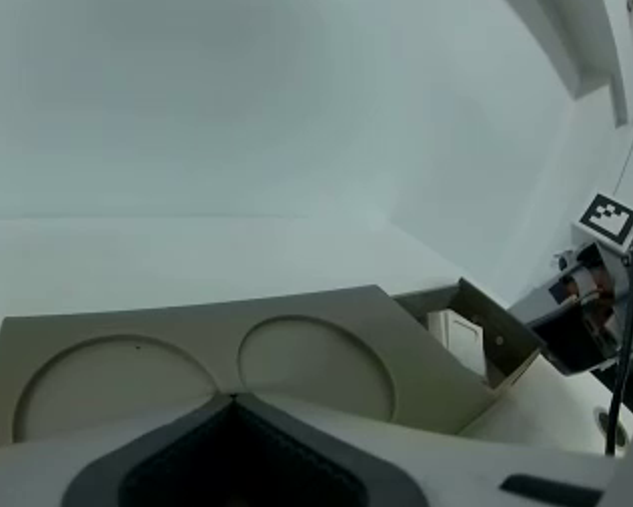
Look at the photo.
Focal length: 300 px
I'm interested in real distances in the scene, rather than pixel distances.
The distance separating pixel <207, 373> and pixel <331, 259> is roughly 30.5 centimetres.
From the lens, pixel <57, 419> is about 8.6 centimetres away.
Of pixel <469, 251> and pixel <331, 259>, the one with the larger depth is pixel <469, 251>.
